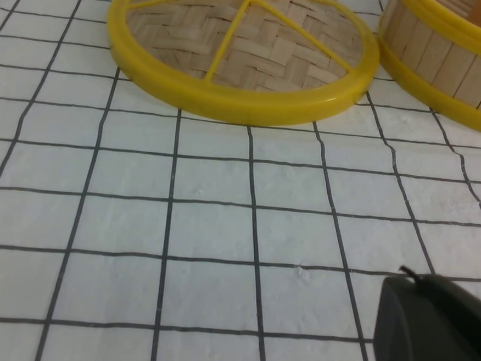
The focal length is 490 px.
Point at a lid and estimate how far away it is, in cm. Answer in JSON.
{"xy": [255, 51], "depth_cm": 35.7}
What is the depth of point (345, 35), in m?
0.401
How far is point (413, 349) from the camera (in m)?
0.088
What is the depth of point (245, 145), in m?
0.322
